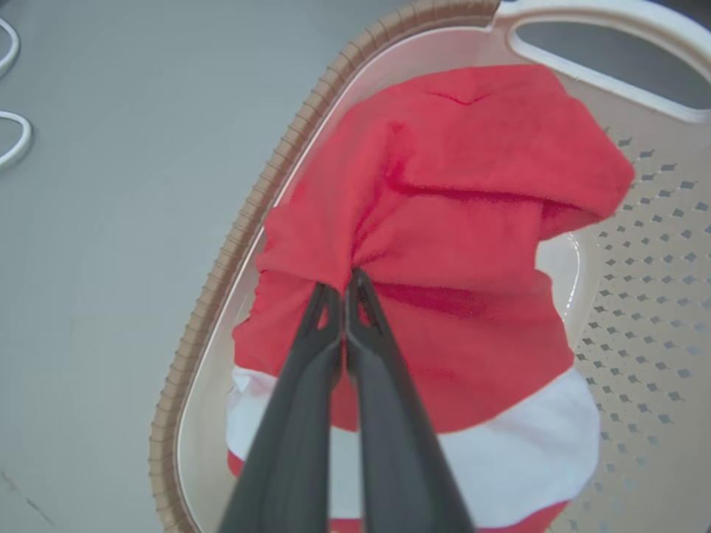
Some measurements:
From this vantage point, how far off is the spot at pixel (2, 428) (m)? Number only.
0.361
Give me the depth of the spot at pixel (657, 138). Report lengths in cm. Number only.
17.2
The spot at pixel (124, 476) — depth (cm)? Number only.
34.0
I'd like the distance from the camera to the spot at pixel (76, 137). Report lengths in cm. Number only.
36.3
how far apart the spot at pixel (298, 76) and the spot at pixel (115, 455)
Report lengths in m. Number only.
0.402
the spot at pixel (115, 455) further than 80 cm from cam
No
